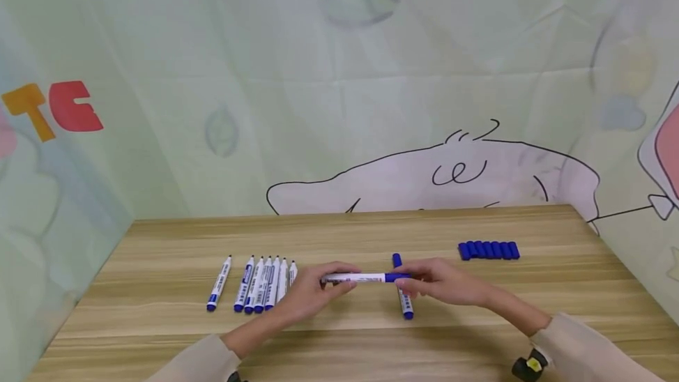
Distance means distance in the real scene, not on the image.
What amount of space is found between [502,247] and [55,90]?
2.785 feet

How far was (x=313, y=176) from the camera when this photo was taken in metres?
0.699

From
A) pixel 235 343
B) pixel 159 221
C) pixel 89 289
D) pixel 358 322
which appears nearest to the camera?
pixel 235 343

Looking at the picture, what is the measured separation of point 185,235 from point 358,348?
43.5 centimetres

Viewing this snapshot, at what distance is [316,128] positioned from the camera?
2.060 feet

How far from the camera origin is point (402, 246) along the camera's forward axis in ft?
2.226

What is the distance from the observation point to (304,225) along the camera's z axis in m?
0.732

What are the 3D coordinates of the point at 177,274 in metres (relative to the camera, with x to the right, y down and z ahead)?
(-0.305, 0.174, 0.630)

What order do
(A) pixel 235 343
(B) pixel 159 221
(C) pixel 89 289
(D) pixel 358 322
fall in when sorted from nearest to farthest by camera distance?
(A) pixel 235 343
(D) pixel 358 322
(C) pixel 89 289
(B) pixel 159 221

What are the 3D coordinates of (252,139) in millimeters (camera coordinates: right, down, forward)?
(-165, -109, 643)

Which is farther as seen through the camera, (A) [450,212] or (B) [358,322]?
(A) [450,212]

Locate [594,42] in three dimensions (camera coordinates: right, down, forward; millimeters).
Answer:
(409, -263, 565)

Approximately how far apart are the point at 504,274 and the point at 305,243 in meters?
0.378

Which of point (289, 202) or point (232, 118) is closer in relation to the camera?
point (232, 118)

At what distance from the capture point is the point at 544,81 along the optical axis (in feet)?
2.001

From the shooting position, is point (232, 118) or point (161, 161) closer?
point (232, 118)

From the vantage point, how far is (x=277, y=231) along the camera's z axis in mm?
720

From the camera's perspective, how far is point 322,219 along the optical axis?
74.7cm

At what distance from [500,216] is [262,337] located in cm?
56.5

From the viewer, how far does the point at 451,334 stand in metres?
0.527

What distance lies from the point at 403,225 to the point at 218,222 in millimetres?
404

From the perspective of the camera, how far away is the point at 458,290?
0.456 metres

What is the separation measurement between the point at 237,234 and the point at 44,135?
0.371m
